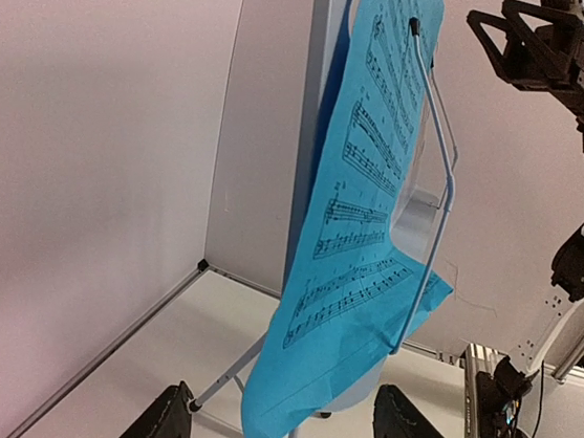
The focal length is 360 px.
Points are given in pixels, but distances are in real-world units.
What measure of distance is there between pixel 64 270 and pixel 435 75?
2.430ft

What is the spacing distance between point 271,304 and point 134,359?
0.358m

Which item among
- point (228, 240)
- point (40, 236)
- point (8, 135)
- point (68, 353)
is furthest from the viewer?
point (228, 240)

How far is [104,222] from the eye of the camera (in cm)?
52.9

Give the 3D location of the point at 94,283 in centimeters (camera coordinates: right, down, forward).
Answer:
(-33.8, 11.1, 54.3)

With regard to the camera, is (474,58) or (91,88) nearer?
(91,88)

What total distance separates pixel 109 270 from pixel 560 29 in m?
0.712

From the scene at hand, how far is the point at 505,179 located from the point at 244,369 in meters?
0.655

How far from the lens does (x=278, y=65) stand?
0.707 m

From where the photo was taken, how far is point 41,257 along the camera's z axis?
1.356 ft

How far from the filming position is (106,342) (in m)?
0.610

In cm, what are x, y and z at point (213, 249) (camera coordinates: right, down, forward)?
(-20.8, 8.2, 93.1)

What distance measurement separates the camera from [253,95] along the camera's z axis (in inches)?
29.42

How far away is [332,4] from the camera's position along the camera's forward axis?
9.2 cm

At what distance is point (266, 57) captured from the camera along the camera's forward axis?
706 mm

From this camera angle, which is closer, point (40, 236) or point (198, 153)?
point (40, 236)

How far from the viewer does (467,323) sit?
0.791 m
